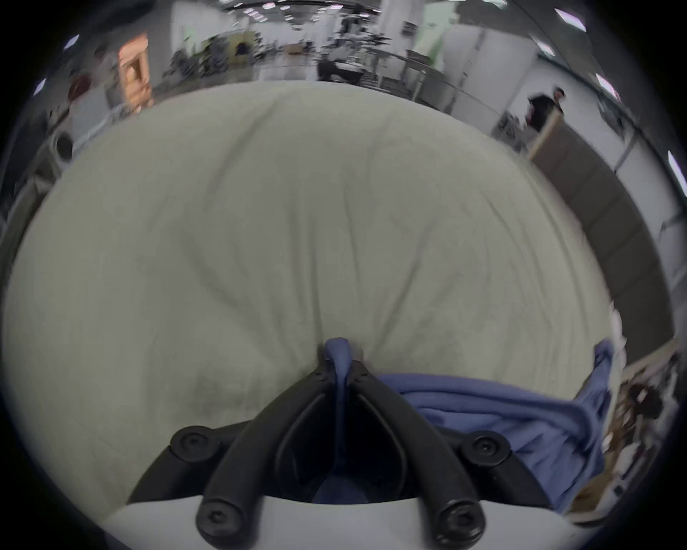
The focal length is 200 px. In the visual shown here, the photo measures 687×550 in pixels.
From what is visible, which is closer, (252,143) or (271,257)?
(271,257)

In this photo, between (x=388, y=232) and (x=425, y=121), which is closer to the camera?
(x=388, y=232)

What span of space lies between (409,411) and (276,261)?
10.3 centimetres

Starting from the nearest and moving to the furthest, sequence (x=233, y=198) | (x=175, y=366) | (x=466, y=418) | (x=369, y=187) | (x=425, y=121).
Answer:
(x=175, y=366), (x=466, y=418), (x=233, y=198), (x=369, y=187), (x=425, y=121)

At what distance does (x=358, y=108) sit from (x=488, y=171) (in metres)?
0.276

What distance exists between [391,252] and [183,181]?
19.8 centimetres

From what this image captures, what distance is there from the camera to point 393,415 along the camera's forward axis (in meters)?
0.061

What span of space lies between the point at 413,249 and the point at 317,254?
2.76 inches

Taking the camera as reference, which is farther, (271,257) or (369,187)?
(369,187)

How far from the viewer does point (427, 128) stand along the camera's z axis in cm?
32.3

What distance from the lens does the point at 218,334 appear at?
3.52 inches

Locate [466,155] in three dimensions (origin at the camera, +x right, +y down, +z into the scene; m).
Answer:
(0.230, -0.226, 0.294)

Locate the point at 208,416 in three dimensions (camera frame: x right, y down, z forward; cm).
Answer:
(-6.4, 6.7, 6.7)

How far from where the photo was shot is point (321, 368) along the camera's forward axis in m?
0.094

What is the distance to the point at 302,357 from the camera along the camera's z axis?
9.3 centimetres

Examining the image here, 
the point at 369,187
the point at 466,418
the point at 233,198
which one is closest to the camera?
the point at 466,418

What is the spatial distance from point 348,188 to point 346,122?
17.8cm

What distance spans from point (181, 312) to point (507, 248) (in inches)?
11.53

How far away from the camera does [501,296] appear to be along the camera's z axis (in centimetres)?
14.2

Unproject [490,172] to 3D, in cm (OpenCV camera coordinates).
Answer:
(27.8, -19.7, 28.8)

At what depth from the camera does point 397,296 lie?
121 mm

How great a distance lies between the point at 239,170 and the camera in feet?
0.506

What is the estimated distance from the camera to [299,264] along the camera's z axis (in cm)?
11.9
